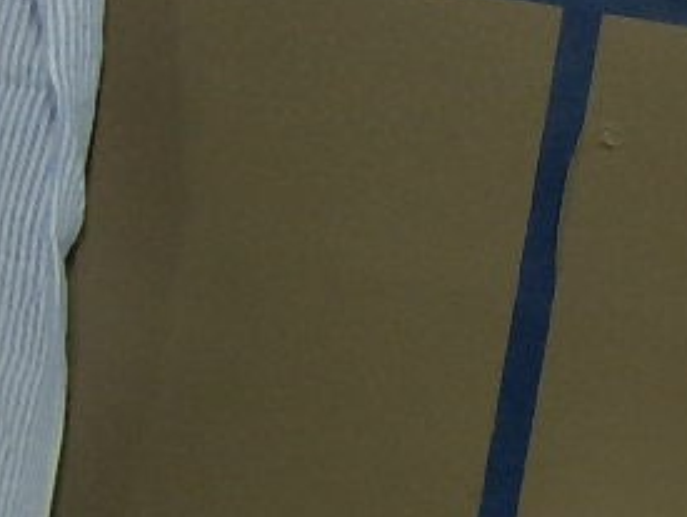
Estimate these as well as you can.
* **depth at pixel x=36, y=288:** 30.6 cm.
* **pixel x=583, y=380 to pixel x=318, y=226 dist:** 7.8 cm.
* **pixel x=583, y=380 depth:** 28.7 cm.
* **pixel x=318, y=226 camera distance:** 29.6 cm.
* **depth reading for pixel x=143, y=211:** 30.3 cm.
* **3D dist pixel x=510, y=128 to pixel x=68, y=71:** 10.7 cm.
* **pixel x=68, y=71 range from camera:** 29.1 cm.
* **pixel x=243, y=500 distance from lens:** 30.0 cm.
